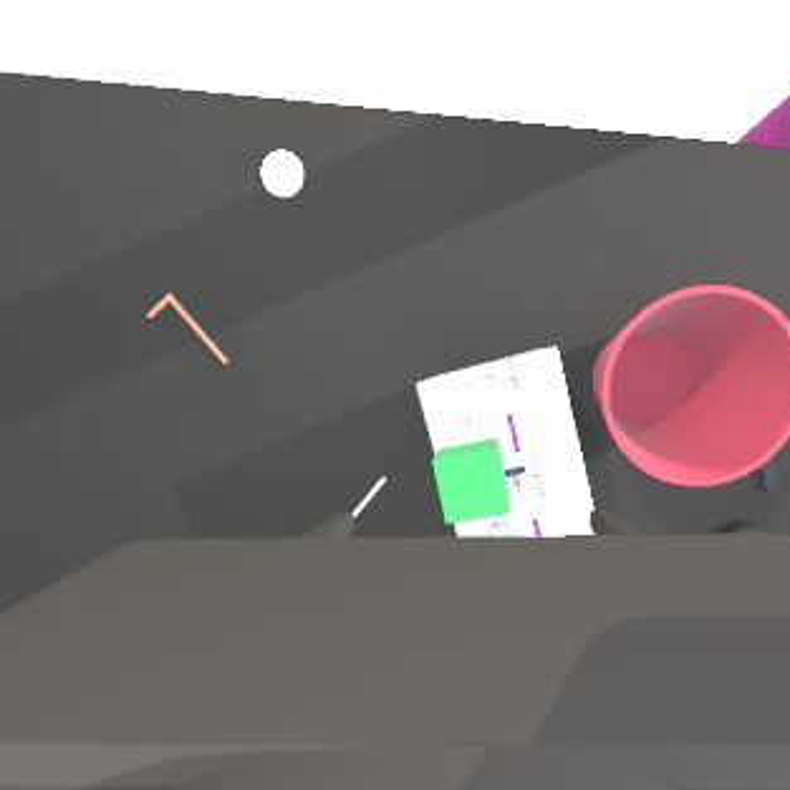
fingertips to the hex key seen at (x=190, y=321) (cm): 17.7 to the left; 6.6 up; 18.0 forward
the cup seen at (x=702, y=384) from fingertips, gripper axes (cm): 13.0 to the right; 3.0 up; 15.4 forward
the coin seen at (x=283, y=172) depth from viewpoint (cm): 30.9
side offset from the gripper to the coin seen at (x=283, y=172) (cm): 11.3 to the left
tool-frame planar end effector move to the box seen at (x=526, y=435) (cm): 2.4 to the right; 1.2 up
sideways alignment to the block seen at (x=470, y=480) (cm): 0.1 to the left
jaw alignment to the spot at (x=31, y=84) (cm): 26.2 to the left; 20.3 up
Wrist camera up/down from the gripper axis toward the coin seen at (x=283, y=172): up
